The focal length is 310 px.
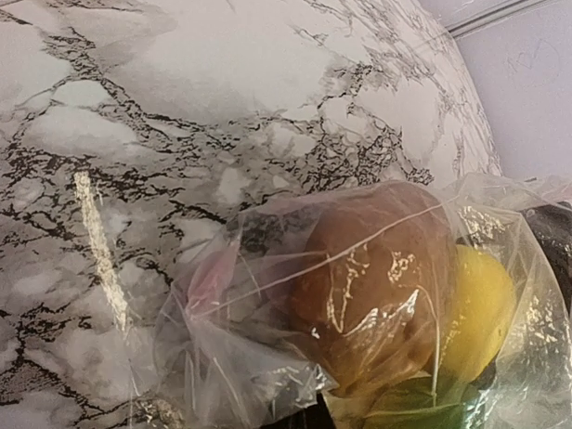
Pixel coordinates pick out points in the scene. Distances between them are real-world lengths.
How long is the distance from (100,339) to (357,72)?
207 millimetres

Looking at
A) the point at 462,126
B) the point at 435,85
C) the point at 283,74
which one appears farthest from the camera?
the point at 462,126

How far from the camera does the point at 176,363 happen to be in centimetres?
8.3

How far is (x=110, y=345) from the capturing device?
7.2 cm

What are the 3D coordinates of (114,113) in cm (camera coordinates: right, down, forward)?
(-5.4, -3.2, 8.6)

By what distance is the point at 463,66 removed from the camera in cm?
59.5

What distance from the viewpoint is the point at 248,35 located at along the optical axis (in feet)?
0.439

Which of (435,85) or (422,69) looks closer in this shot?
(422,69)

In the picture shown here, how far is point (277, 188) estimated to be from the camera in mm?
126

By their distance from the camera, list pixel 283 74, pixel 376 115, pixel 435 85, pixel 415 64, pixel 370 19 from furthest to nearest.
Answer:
pixel 435 85
pixel 415 64
pixel 370 19
pixel 376 115
pixel 283 74

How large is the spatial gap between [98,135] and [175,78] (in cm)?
3.7

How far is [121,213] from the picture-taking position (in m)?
0.083

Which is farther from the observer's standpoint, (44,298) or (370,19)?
(370,19)

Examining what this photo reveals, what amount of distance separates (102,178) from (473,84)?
31.22 inches

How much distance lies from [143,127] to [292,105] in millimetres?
75

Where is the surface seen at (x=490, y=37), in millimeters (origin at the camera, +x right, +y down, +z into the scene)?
(517, -458, 595)

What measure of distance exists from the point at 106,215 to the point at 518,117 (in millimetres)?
849

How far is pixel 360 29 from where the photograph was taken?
225mm

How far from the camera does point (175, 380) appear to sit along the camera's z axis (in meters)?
0.081

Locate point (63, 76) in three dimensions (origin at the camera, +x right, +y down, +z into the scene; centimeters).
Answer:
(-7.0, -4.4, 7.5)

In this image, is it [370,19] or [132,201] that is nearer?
[132,201]

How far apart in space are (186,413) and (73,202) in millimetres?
70

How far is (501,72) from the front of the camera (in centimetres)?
60.2
